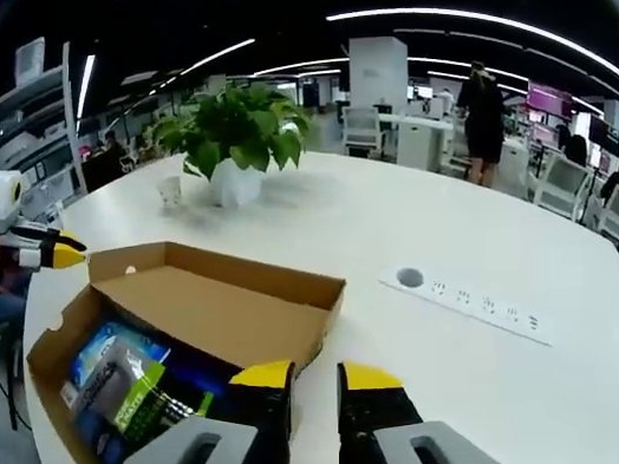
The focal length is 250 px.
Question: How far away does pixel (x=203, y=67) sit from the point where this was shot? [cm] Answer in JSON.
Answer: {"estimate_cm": 476.1}

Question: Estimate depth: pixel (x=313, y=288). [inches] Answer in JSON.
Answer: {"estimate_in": 11.5}

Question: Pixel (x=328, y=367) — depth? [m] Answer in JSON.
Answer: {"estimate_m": 0.236}

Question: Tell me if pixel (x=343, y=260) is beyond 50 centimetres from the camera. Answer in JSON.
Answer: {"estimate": false}

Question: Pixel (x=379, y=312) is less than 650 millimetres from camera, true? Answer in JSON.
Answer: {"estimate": true}

